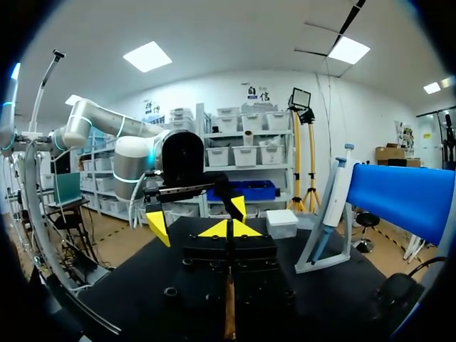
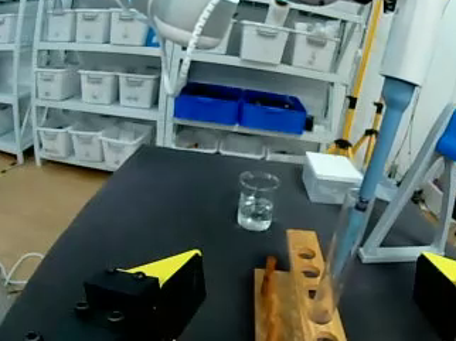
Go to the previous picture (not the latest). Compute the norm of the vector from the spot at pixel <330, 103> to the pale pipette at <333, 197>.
Roughly 2.76m
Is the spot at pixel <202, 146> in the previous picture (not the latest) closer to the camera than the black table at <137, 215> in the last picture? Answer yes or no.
Yes
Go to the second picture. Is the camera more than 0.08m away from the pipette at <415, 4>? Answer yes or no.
Yes
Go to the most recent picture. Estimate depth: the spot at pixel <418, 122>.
Roughly 2.32m
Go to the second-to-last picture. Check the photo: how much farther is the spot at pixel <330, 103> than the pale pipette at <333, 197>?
Roughly 1.90m
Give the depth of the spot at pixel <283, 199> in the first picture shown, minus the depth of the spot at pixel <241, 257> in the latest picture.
1.37m
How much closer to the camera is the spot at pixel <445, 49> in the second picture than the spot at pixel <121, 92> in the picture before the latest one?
0.34m
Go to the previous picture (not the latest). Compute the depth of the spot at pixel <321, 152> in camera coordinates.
Roughly 2.17m
